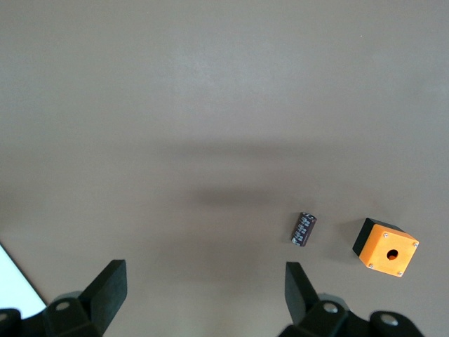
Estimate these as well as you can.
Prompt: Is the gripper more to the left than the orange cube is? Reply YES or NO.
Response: YES

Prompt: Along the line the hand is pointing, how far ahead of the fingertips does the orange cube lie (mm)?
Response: 310

